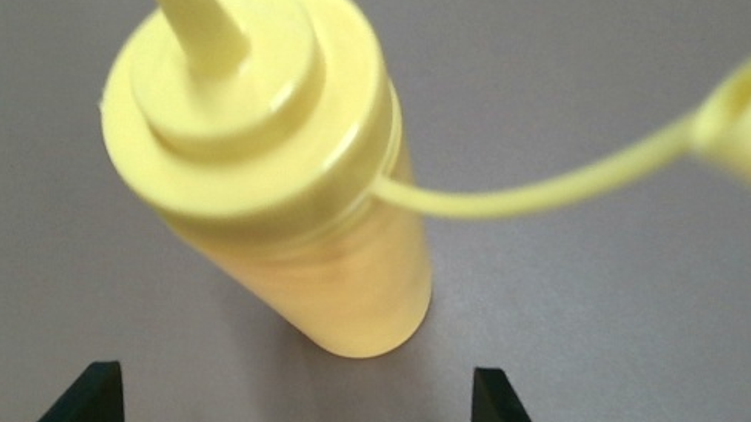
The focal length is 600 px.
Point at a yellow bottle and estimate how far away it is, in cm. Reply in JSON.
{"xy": [254, 130], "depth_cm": 10.7}
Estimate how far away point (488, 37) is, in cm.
31.1
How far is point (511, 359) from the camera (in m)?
0.240
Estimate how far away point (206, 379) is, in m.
0.260
